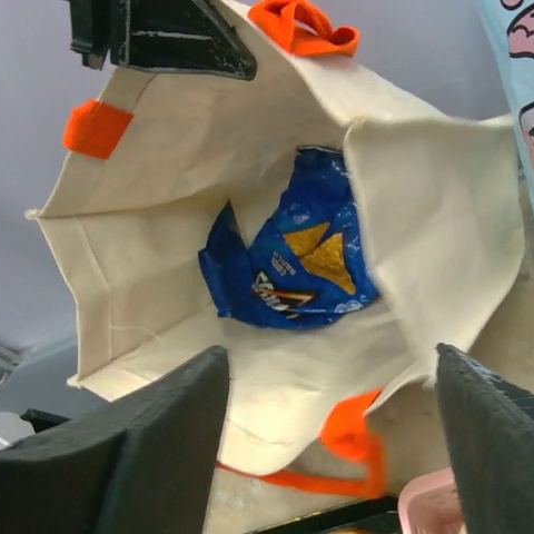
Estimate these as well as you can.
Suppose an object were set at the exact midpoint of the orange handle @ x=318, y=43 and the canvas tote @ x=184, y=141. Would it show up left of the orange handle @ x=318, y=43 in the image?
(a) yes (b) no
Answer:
(a) yes
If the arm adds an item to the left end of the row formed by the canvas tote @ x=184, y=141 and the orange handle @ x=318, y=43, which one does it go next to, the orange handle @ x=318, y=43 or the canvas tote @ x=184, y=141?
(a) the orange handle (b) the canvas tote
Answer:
(b) the canvas tote
